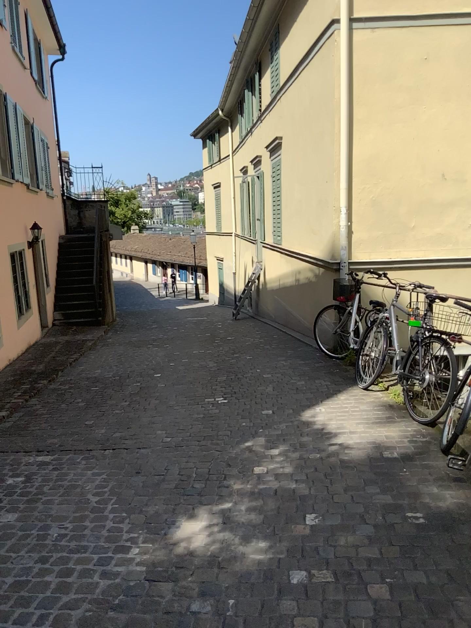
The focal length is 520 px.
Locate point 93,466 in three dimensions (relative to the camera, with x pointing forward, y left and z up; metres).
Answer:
(3.66, 1.00, -1.08)

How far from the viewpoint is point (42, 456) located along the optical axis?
12.9 ft

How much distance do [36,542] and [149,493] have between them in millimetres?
700

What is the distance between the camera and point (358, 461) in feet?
11.3

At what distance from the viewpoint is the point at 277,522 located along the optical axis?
8.98 feet

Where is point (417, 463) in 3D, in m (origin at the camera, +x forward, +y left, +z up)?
(3.35, -1.16, -0.97)

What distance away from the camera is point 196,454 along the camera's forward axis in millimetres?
3773

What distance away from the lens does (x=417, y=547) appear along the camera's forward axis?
244cm

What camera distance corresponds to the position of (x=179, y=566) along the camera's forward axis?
239cm

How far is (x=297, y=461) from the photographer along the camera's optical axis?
3518 mm

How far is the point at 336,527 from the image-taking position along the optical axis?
104 inches

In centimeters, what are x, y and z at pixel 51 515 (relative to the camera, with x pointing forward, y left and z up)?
(296, 105, -115)

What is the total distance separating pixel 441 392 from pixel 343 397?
0.92 metres

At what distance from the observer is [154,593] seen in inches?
87.0

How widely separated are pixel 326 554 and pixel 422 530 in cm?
53

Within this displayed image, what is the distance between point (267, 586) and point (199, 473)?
126cm
